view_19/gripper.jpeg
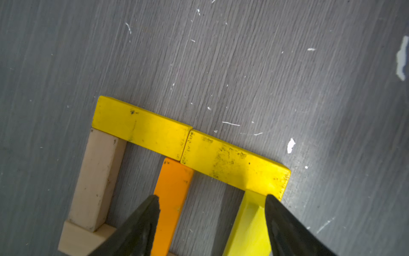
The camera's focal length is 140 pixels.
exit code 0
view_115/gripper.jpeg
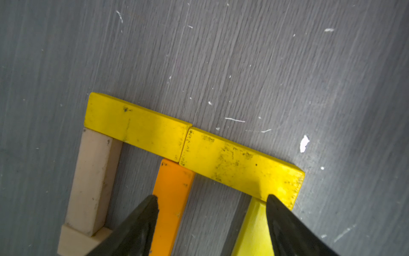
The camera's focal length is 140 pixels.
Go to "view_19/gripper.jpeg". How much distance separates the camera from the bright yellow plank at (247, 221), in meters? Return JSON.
{"result_m": 0.115}
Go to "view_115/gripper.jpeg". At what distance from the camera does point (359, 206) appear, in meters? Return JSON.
{"result_m": 0.108}
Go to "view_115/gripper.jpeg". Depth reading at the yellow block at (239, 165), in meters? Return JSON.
{"result_m": 0.106}
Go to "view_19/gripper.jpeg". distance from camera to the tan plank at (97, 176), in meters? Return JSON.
{"result_m": 0.131}
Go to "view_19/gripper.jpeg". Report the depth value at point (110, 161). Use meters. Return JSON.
{"result_m": 0.130}
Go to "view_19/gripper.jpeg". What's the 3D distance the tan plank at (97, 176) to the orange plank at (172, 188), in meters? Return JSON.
{"result_m": 0.071}
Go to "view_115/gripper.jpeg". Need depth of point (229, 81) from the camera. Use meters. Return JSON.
{"result_m": 0.118}
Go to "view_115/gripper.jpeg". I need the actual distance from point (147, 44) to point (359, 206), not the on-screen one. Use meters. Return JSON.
{"result_m": 0.212}
